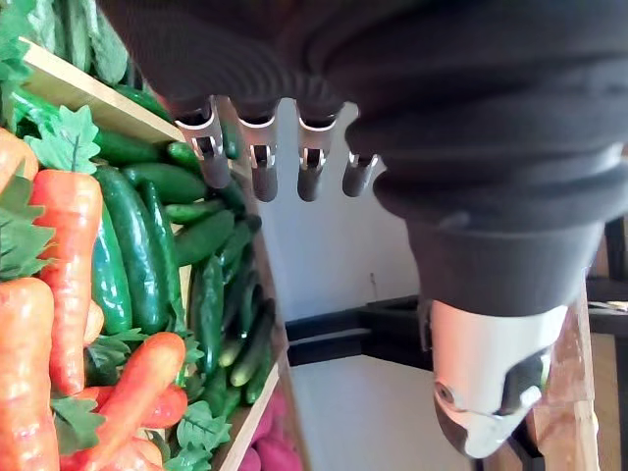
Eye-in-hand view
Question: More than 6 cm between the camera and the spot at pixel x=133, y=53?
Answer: yes

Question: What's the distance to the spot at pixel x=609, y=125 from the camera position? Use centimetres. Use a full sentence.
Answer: From the viewpoint of this photo, the spot at pixel x=609, y=125 is 4.5 cm away.

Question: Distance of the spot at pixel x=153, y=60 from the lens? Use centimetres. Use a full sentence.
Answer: In this image, the depth of the spot at pixel x=153, y=60 is roughly 7.4 cm.

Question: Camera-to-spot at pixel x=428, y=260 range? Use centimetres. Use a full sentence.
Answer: The camera sees the spot at pixel x=428, y=260 at a depth of 6.9 cm.

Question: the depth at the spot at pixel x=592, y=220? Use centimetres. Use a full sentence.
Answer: The distance from the camera to the spot at pixel x=592, y=220 comes out to 5.4 cm.

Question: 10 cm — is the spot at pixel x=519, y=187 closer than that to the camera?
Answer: yes

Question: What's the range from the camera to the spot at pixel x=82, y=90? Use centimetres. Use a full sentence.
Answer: Relative to the camera, the spot at pixel x=82, y=90 sits at a depth of 23.8 cm.

